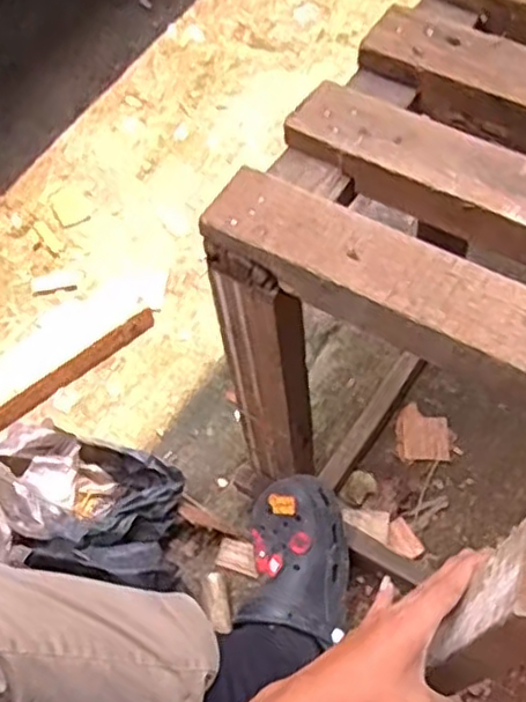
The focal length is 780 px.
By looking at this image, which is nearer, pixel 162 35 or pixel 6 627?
pixel 6 627

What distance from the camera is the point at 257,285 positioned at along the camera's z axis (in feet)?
1.84

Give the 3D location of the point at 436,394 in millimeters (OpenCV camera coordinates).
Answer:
(216, 57, 968)

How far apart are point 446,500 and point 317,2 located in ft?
3.14

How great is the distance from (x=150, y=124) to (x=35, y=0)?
0.37 meters

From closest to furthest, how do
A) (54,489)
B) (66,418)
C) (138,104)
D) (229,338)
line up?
(229,338) < (54,489) < (66,418) < (138,104)

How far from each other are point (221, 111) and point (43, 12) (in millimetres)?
394

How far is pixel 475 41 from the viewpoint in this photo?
0.64m

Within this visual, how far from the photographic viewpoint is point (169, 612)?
2.131 feet

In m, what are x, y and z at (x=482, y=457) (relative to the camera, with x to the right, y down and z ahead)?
(0.267, 0.130, 0.933)

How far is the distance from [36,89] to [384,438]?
32.19 inches

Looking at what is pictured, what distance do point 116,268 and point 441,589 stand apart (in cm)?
72.8

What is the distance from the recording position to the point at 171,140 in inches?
49.48

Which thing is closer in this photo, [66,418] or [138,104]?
[66,418]

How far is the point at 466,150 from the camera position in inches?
22.59

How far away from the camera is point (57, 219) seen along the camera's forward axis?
1.17 m

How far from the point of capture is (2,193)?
1198 mm

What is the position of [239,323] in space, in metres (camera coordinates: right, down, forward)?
(-0.018, -0.019, 0.613)

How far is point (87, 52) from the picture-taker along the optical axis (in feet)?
4.53

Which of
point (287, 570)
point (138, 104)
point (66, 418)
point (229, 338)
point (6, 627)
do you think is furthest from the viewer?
point (138, 104)

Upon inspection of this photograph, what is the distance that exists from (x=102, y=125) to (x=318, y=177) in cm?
76.7

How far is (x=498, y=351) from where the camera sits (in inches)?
18.72

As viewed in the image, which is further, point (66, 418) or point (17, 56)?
point (17, 56)
